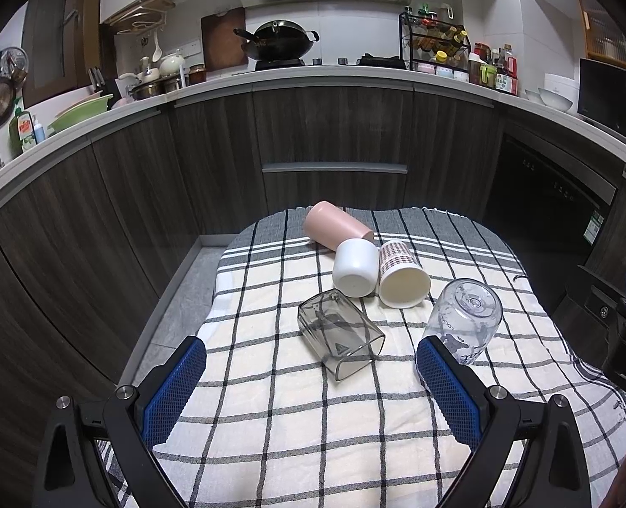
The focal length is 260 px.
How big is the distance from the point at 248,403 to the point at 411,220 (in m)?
0.472

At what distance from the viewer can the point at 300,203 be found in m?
1.103

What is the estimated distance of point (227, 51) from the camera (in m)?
1.084

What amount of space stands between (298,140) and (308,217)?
0.619 meters

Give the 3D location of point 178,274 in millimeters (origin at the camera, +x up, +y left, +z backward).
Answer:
(-88, 604, -1047)

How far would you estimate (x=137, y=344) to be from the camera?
2.381ft

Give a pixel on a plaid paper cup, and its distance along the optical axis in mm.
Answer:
[401,274], 325 mm

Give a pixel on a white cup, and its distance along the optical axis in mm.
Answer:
(355, 268), 342 mm

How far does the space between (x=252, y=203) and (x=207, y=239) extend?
1.141 feet

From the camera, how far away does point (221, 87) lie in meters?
0.789

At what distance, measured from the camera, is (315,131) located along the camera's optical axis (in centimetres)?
90.2

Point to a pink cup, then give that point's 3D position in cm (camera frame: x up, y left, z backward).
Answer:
[335,228], at (4.2, -3.8, -42.0)

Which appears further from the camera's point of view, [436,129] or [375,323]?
[436,129]

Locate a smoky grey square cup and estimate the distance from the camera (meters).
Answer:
(340,333), 0.261 meters

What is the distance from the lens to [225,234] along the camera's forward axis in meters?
1.235

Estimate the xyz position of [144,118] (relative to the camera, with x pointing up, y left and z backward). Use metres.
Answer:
(0.511, 0.617, -0.701)

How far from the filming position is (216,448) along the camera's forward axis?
199 millimetres

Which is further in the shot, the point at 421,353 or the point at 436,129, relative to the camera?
the point at 436,129

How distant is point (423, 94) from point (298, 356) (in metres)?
0.954

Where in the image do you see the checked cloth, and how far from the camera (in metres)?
[314,421], 0.231 metres

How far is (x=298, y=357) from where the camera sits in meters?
0.297

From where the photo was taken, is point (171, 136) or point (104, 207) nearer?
point (104, 207)

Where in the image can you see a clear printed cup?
[466, 320]
